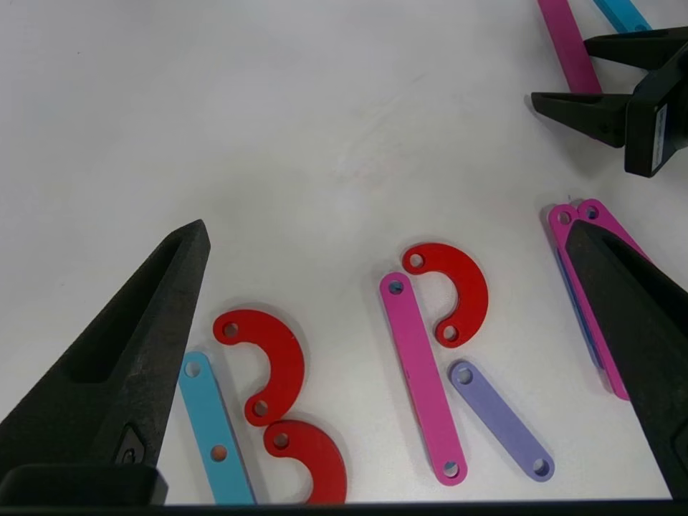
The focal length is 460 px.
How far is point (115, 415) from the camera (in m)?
0.071
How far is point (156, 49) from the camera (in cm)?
32.4
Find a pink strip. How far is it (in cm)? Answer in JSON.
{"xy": [405, 321], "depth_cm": 28.6}
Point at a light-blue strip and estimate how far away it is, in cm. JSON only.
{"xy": [227, 477], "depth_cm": 26.2}
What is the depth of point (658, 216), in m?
0.320
